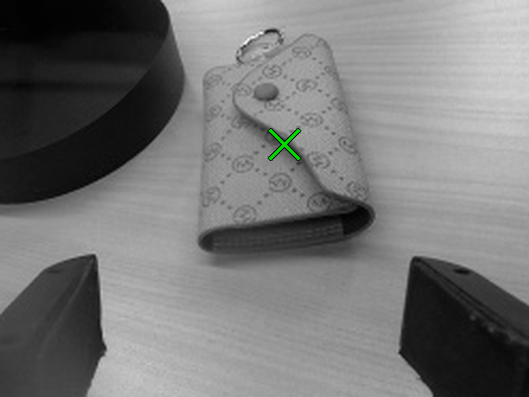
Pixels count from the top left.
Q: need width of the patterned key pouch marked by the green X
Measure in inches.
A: 2.4 inches
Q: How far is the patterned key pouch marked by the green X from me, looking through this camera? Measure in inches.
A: 7.2 inches
